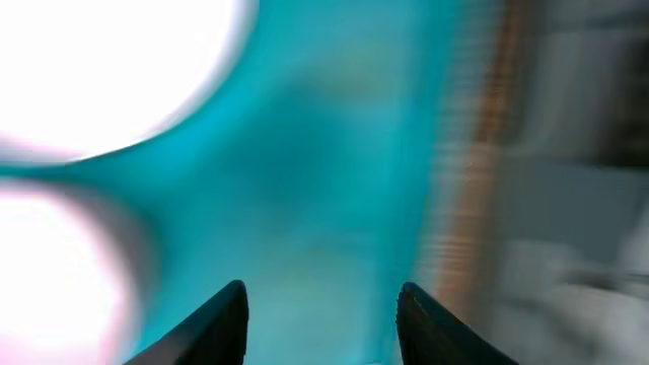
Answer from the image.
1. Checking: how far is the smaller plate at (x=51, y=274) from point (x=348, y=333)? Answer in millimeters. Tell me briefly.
The direct distance between the smaller plate at (x=51, y=274) and point (x=348, y=333) works out to 176 millimeters.
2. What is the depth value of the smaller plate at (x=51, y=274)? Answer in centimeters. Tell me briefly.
The camera is separated from the smaller plate at (x=51, y=274) by 18.7 centimeters.
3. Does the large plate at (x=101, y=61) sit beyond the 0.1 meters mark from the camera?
Yes.
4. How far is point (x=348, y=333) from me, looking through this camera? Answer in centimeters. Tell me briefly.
Along the camera's viewing axis, point (x=348, y=333) is 19.9 centimeters out.
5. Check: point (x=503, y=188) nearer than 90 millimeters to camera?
No.
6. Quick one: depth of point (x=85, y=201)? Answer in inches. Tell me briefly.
The camera is separated from point (x=85, y=201) by 7.3 inches.
